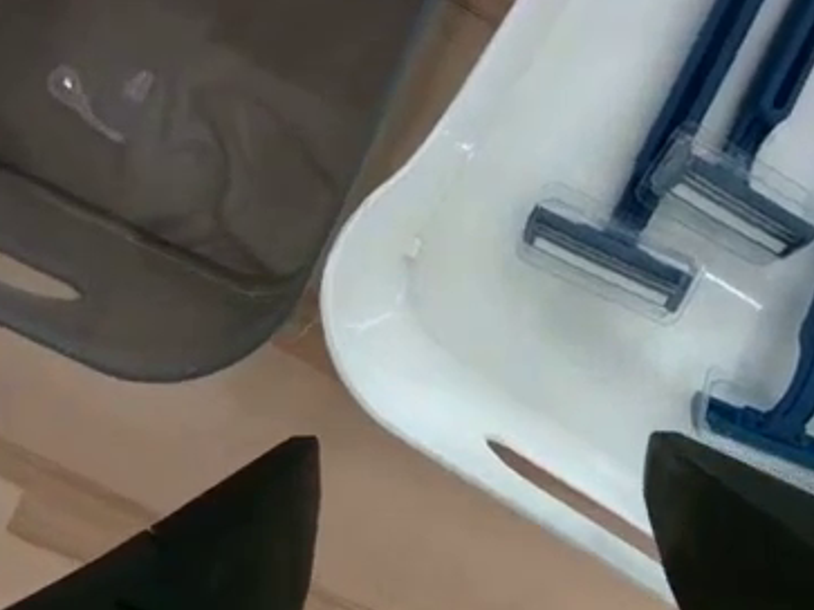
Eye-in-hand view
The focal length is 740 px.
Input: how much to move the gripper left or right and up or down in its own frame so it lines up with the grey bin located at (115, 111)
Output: The in-plane displacement from the gripper axis to the grey bin located at (115, 111) amounts to 9.2 centimeters left and 4.8 centimeters up.
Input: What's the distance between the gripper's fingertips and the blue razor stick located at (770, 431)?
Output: The fingertips are 10.5 centimeters from the blue razor stick located at (770, 431).
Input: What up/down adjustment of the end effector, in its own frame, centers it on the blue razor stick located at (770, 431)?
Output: The up/down move of the end effector in its own frame that lines it up with the blue razor stick located at (770, 431) is 2.7 centimeters down.
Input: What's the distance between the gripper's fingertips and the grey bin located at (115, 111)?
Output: The fingertips are 14.6 centimeters from the grey bin.
